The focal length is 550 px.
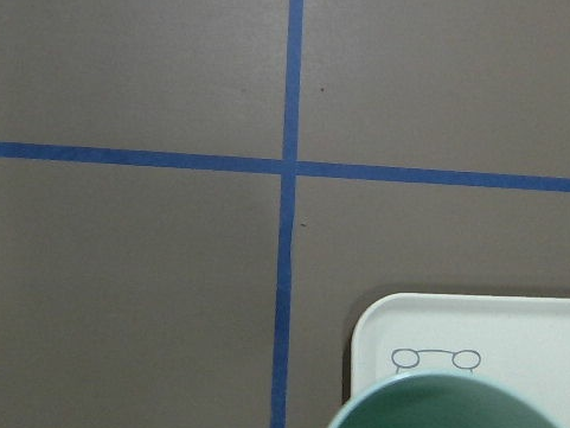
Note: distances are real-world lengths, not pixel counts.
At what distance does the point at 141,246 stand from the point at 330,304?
0.128 meters

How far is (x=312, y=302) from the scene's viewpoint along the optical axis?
0.360 meters

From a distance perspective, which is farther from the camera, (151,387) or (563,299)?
(563,299)

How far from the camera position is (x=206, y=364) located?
1.127ft

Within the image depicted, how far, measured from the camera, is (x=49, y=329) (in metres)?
0.331

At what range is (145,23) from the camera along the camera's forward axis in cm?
36.8

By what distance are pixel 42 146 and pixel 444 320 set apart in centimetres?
28.7

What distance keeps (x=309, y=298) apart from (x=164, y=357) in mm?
100

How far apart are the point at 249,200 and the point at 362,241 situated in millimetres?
80

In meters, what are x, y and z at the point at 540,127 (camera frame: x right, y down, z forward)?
(0.184, -0.063, 0.404)

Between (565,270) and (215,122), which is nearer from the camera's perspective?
(215,122)

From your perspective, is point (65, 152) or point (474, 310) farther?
point (474, 310)

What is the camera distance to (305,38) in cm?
38.5

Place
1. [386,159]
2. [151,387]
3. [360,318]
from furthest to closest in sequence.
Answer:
1. [386,159]
2. [360,318]
3. [151,387]

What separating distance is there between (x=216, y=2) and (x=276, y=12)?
43 millimetres

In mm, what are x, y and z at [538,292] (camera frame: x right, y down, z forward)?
(173, 54, 387)

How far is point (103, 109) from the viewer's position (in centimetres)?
35.5

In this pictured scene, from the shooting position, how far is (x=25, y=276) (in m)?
0.333

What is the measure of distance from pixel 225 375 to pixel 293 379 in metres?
0.043

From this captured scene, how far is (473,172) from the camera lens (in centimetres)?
39.1

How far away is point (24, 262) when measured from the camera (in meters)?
0.334

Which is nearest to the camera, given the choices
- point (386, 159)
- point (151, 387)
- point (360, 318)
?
point (151, 387)

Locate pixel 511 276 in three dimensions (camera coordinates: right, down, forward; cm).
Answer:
(15.4, 4.3, 38.5)
